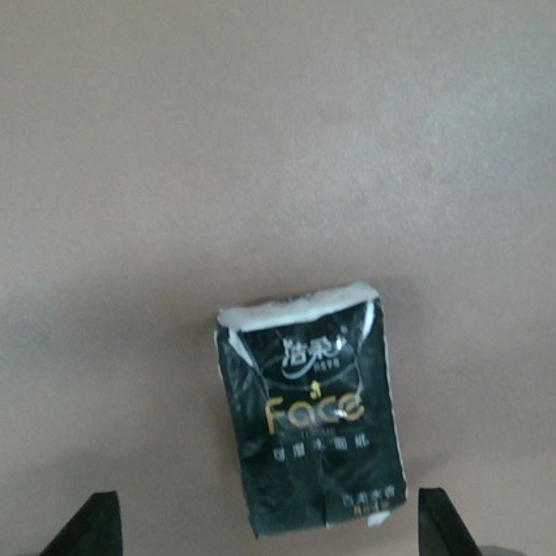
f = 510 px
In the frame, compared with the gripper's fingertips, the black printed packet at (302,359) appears higher.
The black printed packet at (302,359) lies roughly 5 centimeters from the fingertips.
